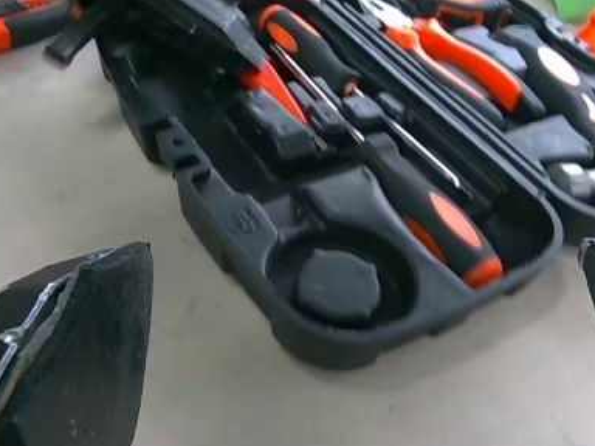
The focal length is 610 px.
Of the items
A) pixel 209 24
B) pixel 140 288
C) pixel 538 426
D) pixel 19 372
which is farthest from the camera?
pixel 209 24

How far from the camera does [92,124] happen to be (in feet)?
1.00

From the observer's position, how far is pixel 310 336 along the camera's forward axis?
0.22m

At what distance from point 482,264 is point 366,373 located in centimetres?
6.7

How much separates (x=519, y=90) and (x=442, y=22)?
0.08 m

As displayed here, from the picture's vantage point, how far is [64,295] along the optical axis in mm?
73

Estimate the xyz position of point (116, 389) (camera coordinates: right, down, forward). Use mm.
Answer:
(-25, 23, 84)

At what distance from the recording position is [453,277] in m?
0.24

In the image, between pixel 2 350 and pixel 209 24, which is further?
pixel 209 24

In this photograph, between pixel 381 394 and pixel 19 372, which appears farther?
pixel 381 394

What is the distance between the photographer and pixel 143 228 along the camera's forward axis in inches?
10.39

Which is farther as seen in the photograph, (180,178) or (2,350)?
(180,178)

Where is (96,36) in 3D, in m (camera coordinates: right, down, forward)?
(-0.105, -0.098, 0.316)

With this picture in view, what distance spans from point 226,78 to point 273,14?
0.199 feet

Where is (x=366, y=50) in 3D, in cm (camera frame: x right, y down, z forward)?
(3.9, -9.6, 33.6)

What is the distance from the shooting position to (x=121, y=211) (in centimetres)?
26.9

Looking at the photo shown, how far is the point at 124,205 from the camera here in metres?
0.27

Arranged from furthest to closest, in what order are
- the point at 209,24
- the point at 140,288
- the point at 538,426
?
the point at 209,24 → the point at 538,426 → the point at 140,288

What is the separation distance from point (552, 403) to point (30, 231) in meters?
0.22

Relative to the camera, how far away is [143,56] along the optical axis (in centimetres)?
32.9

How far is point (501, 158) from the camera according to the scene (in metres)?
0.29

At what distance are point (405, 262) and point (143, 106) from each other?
0.458 feet

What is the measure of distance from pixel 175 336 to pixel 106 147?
0.11 meters
